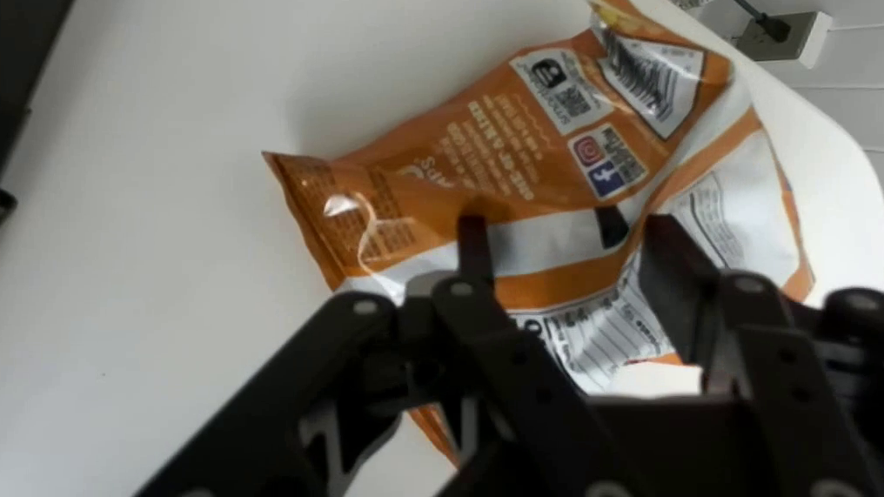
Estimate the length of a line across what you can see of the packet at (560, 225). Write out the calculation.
True span ≈ 9.2 cm
Edges: (480, 78), (636, 363)
Span in pixels = √((636 − 480)² + (363 − 78)²) = 325 px
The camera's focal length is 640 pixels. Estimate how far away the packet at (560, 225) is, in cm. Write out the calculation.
Depth = focal length × true span ÷ span in pixels = 640 × 9.2 ÷ 325 = 18.1 cm
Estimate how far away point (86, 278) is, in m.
0.168
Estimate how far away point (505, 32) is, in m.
0.203
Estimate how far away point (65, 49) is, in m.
0.158
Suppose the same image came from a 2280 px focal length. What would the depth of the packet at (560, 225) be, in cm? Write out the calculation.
Depth = focal length × true span ÷ span in pixels = 2280 × 9.2 ÷ 325 = 64.5 cm
